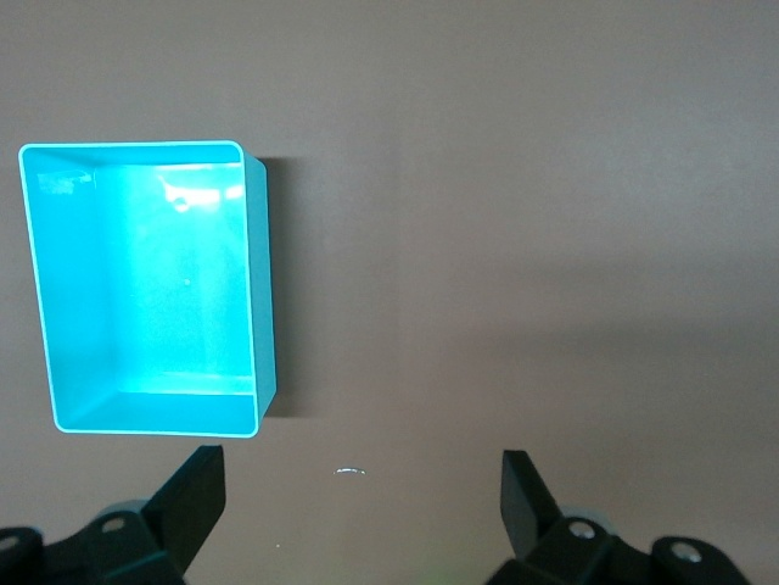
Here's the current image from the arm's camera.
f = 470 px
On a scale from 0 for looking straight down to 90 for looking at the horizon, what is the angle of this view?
10 deg
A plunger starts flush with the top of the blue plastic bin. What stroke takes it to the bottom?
95 millimeters
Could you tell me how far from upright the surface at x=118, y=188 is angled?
90 deg
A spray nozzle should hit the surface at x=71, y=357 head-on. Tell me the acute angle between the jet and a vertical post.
84 deg
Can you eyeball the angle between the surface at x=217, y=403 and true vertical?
5 deg
